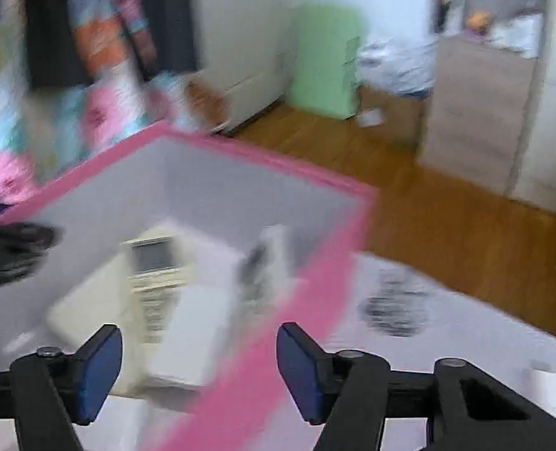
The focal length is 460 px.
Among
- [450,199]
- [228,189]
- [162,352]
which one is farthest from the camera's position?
[450,199]

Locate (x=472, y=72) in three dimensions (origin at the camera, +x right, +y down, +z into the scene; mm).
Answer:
(818, -617, 1723)

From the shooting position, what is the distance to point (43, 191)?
31.1 cm

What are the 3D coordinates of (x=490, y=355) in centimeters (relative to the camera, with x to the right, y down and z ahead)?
(18.0, 10.5, 34.9)

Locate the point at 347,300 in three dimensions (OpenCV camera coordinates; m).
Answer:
(0.059, 0.062, 0.384)

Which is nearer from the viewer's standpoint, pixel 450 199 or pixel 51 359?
pixel 51 359

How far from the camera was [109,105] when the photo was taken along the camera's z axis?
1.107m

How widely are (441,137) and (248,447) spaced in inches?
75.26

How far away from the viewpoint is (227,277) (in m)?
0.408

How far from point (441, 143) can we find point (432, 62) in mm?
365

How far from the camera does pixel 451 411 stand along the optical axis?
0.246ft

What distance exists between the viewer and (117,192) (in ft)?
1.262

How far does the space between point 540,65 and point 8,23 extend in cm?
177.7

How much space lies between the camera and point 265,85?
2.399 meters

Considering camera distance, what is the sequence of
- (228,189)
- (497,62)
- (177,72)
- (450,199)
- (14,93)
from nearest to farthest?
(228,189) < (14,93) < (177,72) < (497,62) < (450,199)

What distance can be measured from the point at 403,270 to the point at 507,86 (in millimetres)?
1605

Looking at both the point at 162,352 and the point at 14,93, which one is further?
the point at 14,93

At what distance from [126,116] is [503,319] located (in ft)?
3.376

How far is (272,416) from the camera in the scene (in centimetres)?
30.3

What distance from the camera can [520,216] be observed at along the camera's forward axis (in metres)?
1.807

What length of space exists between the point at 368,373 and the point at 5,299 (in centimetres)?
31.1

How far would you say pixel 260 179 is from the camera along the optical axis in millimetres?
373

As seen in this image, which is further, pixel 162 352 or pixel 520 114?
pixel 520 114
